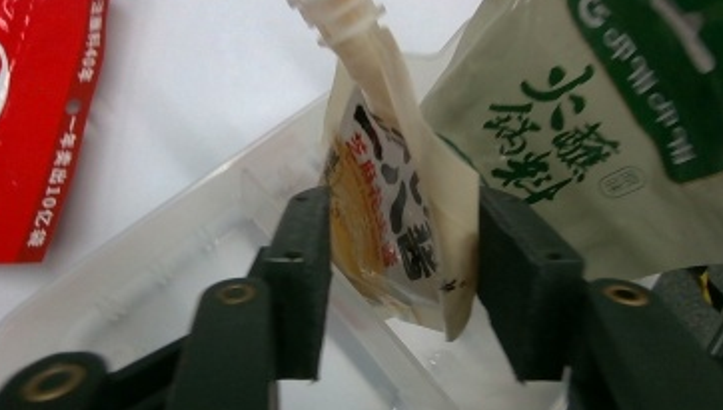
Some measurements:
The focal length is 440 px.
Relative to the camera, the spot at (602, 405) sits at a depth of 6.5 cm.
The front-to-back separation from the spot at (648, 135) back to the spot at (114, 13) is 10.5 cm.
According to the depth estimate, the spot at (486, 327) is 23.3 cm from the camera.
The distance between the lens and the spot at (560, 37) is 15.0 cm.
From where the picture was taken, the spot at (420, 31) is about 28.4 cm away.
